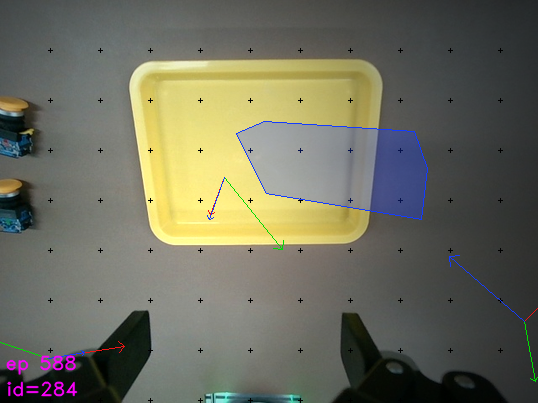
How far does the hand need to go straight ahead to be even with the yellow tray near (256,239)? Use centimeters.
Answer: 33.9cm.
